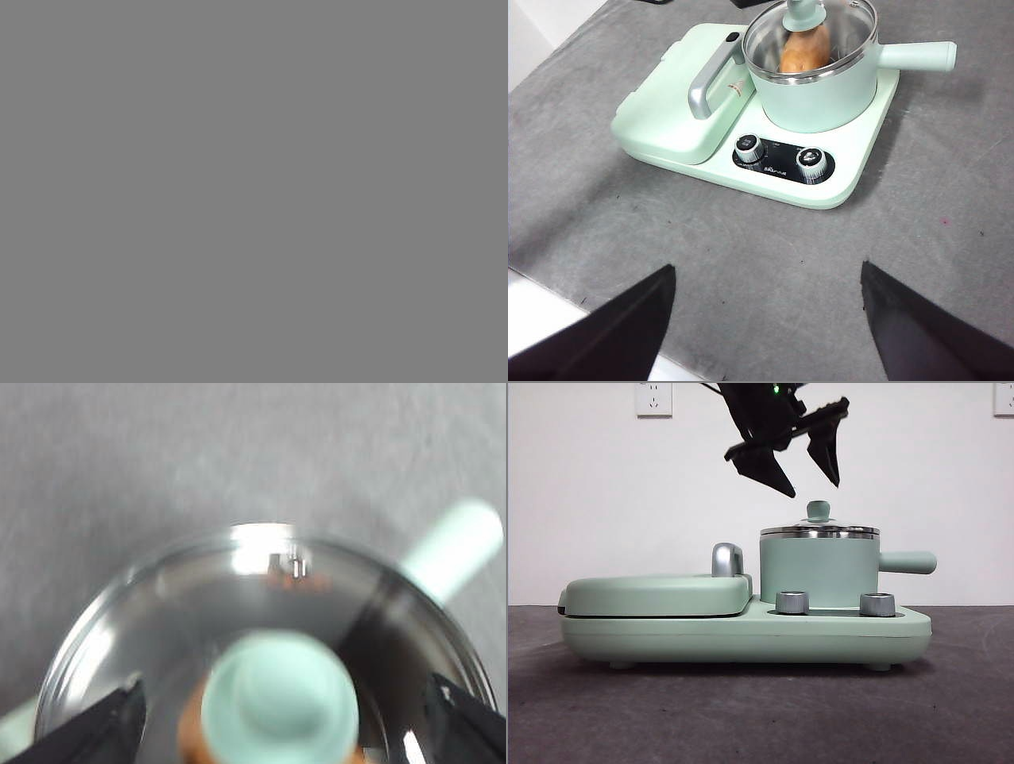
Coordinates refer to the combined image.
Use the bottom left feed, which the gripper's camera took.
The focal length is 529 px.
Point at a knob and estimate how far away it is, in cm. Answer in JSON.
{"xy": [280, 710], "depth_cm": 14.4}
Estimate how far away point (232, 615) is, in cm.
21.6
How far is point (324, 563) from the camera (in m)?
0.221
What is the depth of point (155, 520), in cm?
38.7
